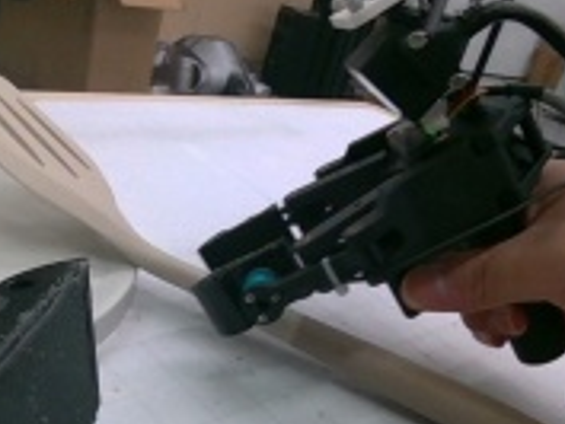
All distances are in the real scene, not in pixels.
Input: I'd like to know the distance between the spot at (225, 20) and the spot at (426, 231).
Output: The spot at (426, 231) lies at a distance from the spot at (225, 20) of about 3151 millimetres.
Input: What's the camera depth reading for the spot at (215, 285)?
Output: The spot at (215, 285) sits 243 millimetres from the camera.
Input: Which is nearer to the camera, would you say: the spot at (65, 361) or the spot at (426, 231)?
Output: Weighing the spot at (65, 361) against the spot at (426, 231) for camera distance, the nearer is the spot at (65, 361).
